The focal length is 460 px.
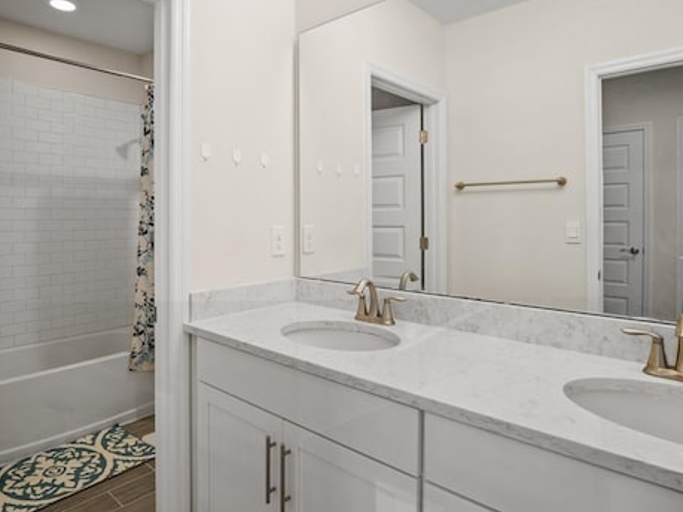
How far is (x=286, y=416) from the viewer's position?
1271 millimetres

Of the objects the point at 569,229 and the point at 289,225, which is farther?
the point at 289,225

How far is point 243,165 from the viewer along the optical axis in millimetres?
1751

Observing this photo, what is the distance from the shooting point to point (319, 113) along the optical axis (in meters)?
1.93

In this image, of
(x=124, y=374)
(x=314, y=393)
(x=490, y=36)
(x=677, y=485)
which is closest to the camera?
(x=677, y=485)

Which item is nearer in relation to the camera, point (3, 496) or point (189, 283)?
point (189, 283)

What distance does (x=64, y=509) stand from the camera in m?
1.89

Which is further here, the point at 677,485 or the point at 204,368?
the point at 204,368

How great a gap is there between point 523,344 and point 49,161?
310cm

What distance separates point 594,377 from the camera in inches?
44.2

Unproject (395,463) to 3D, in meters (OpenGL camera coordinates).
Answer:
(0.11, -0.46, -1.05)

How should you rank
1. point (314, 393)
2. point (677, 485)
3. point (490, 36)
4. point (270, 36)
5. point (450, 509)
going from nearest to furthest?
1. point (677, 485)
2. point (450, 509)
3. point (314, 393)
4. point (490, 36)
5. point (270, 36)

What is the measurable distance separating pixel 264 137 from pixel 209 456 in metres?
1.20

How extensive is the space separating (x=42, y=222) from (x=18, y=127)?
0.64 m

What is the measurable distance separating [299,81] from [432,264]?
0.97m

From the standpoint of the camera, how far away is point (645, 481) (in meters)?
0.76

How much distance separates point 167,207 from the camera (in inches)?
60.0

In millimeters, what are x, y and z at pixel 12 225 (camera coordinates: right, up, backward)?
(-2136, 198, -2786)

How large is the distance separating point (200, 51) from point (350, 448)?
139 centimetres

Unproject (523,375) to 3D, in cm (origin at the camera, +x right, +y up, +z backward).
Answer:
(42, -28, -112)

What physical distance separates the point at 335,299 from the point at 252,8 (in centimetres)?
122

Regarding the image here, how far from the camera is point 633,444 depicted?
0.80 metres

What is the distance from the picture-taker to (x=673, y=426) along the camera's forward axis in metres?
1.08
